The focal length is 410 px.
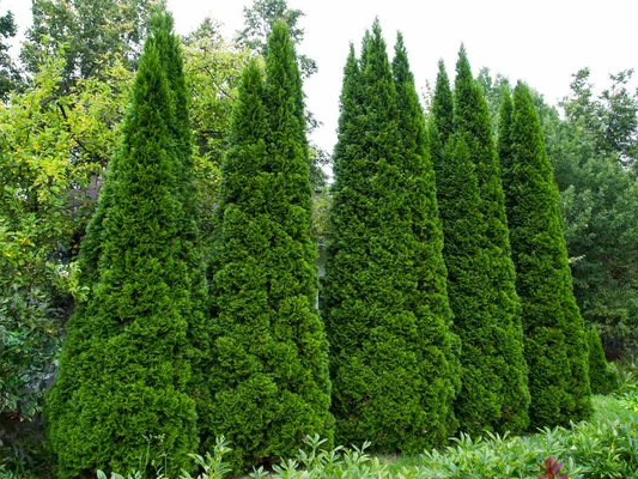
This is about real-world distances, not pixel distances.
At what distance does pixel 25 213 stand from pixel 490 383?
20.3 feet

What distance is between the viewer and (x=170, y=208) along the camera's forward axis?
4.34 m

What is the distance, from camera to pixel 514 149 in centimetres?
725

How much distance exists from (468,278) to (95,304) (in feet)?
16.0

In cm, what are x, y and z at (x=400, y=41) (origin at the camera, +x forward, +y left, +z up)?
(629, -123, 300)

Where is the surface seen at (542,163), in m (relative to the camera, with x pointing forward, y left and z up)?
(7.11, -3.82, 1.30)

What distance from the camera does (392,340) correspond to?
521cm

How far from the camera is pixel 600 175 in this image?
17008mm

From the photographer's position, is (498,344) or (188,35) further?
(188,35)

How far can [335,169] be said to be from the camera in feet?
19.3

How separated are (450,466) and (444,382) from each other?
2596 mm

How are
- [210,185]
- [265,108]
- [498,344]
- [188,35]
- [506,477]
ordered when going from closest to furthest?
1. [506,477]
2. [265,108]
3. [498,344]
4. [210,185]
5. [188,35]

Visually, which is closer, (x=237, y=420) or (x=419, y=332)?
(x=237, y=420)

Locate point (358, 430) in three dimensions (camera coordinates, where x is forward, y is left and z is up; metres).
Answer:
(5.03, -0.48, -2.32)

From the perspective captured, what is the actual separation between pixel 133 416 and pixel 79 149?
4.46 metres

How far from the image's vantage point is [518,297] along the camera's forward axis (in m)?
6.45

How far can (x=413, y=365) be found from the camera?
5196 mm

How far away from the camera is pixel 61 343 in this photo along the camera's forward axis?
421 centimetres

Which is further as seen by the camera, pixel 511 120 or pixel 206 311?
pixel 511 120

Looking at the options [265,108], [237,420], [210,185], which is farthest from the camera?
[210,185]

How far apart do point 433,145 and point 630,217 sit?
46.7 ft

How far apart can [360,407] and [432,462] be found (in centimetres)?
213

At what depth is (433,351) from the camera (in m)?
5.29
